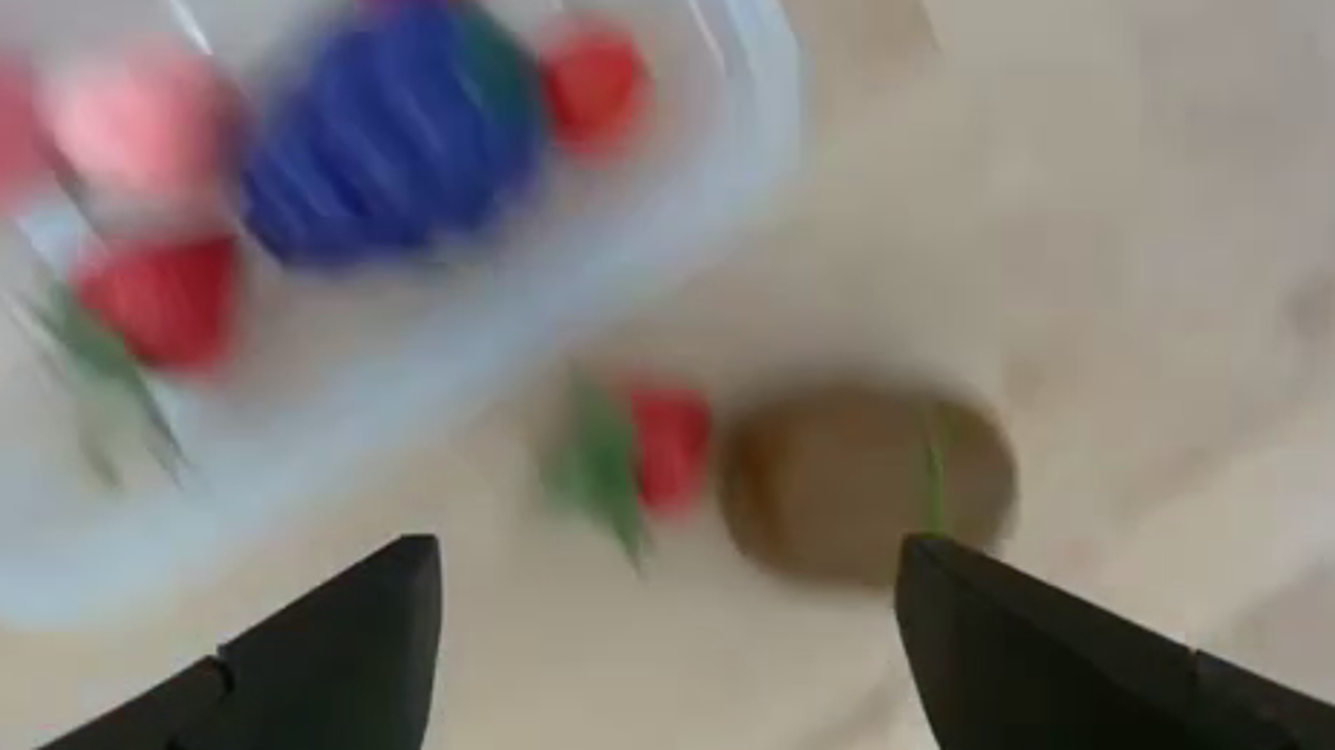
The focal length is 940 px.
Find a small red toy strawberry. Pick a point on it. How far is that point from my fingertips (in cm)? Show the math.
Where the fingertips would meet: at (679, 584), depth ~ 11.0 cm
Small red toy strawberry: at (627, 468), depth ~ 19.6 cm
Forward = object depth - fingertip depth = 19.6 - 11.0 = 8.6 cm
Right of the fingertips ~ -0.3 cm
Down from the fingertips ~ -0.9 cm
Distance = sqrt(forward**2 + right**2 + down**2) = sqrt(8.6**2 + (-0.3)**2 + (-0.9)**2) = 8.7 cm
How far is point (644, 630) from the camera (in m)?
0.24
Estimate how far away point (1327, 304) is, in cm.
25.0
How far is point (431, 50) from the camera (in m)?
0.16
